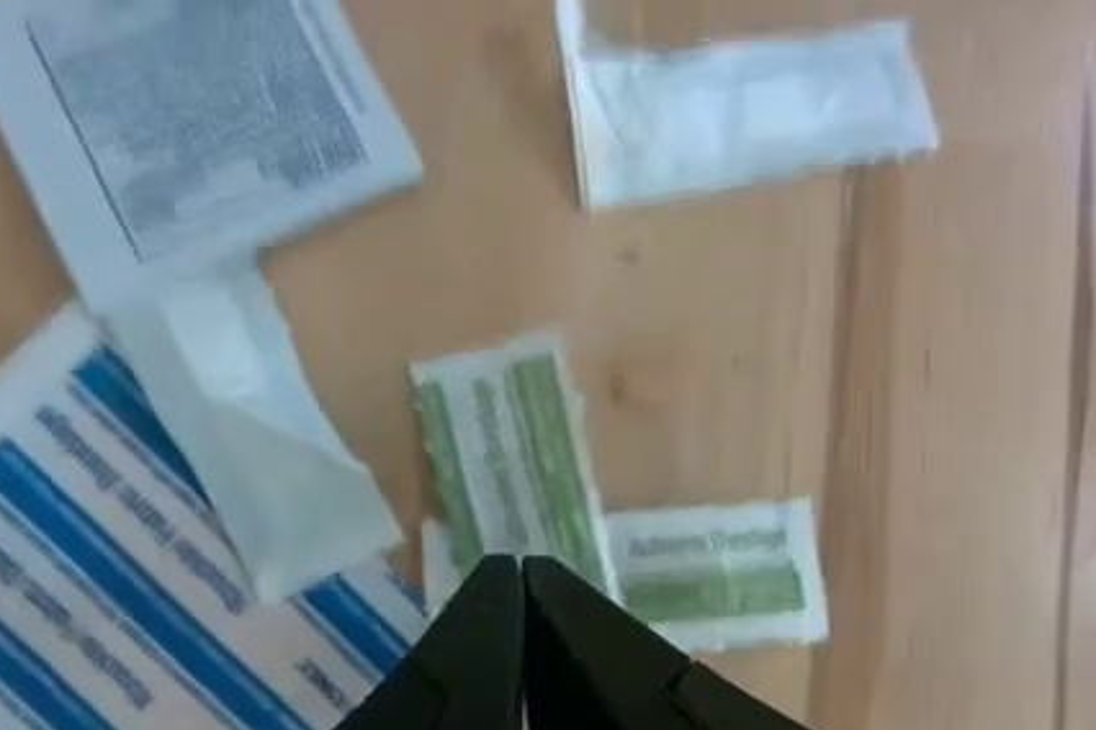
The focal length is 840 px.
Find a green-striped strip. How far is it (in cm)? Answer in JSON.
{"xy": [752, 592], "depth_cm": 12.8}
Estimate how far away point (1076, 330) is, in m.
0.138
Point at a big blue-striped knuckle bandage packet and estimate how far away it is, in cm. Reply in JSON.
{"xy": [88, 641], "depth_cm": 11.3}
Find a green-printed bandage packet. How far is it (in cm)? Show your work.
Location: (500, 402)
Opposite edges: (440, 493), (589, 463)
Span in pixels = √((589 - 440)² + (493 - 463)²) = 152 px
Physical span ≈ 2.3 cm
Distance = focal length · physical span / span in pixels = 840 · 2.3 / 152 = 12.7 cm
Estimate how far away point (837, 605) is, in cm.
13.0
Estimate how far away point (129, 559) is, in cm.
11.4
